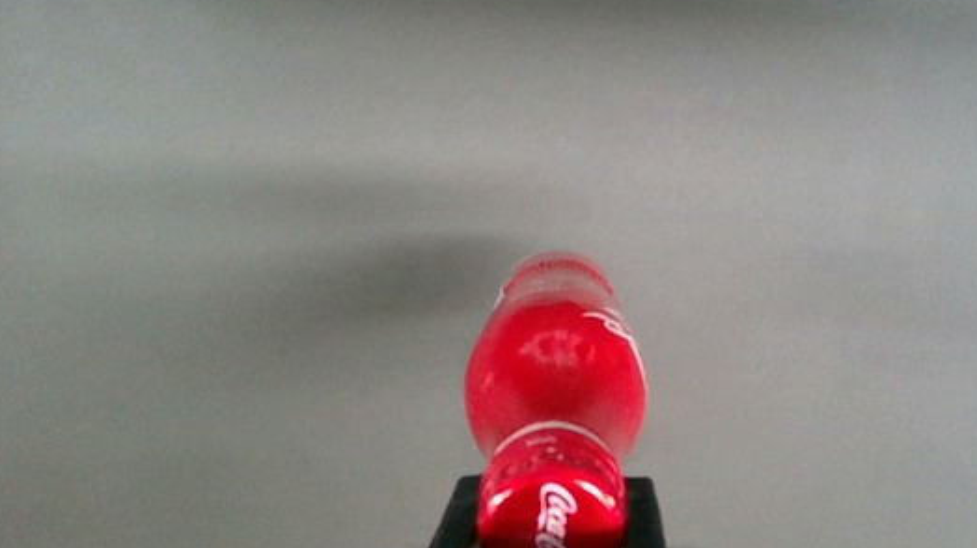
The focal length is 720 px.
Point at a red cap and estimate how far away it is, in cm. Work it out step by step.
Location: (552, 485)
Opposite edges: (480, 509), (625, 509)
Size in the image = 625 - 480 = 145 px
Real size ~ 2.6 cm
Distance from the camera = focal length * real size / size in the image = 720 * 2.6 / 145 = 12.9 cm
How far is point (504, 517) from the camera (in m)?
0.125
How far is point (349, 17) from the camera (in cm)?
44.1
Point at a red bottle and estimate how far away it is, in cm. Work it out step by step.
Location: (556, 381)
Opposite edges: (470, 425), (640, 425)
Size in the image = 640 - 470 = 170 px
Real size ~ 4.2 cm
Distance from the camera = focal length * real size / size in the image = 720 * 4.2 / 170 = 17.8 cm
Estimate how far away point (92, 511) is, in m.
0.524
